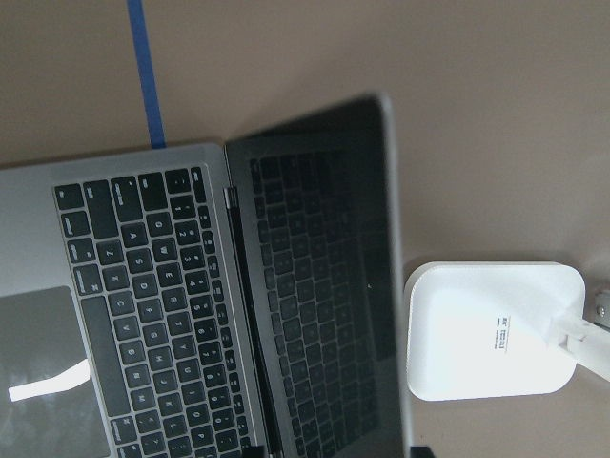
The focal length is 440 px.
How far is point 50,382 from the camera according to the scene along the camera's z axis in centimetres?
32.5

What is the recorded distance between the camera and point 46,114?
30.8cm

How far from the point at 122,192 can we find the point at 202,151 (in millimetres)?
64

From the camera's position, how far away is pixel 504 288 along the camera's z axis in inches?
14.81

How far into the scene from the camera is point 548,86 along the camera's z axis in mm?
375

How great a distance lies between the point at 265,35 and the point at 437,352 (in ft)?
0.940

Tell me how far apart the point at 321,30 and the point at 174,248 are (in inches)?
7.76

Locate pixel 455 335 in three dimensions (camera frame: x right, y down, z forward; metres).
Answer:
(0.126, 0.088, 0.371)

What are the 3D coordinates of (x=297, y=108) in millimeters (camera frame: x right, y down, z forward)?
(-5, -94, 339)

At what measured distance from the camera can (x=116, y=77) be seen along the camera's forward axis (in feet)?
1.026

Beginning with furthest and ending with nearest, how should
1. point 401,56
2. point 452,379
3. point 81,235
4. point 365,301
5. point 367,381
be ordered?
point 452,379
point 401,56
point 81,235
point 367,381
point 365,301

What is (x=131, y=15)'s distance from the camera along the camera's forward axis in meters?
0.309

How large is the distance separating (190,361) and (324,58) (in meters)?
0.253

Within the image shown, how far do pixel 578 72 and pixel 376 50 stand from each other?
0.182 metres

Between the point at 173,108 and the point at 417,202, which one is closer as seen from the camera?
the point at 173,108

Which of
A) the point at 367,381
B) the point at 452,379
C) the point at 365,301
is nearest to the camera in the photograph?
the point at 365,301

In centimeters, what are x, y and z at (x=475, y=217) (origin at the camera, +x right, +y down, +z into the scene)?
(14.6, -1.2, 37.9)

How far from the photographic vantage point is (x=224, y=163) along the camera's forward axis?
1.067 feet

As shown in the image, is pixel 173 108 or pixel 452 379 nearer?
pixel 173 108

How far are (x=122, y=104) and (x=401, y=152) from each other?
215 millimetres

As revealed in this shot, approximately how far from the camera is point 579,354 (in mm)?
355

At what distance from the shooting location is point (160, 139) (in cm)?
32.3
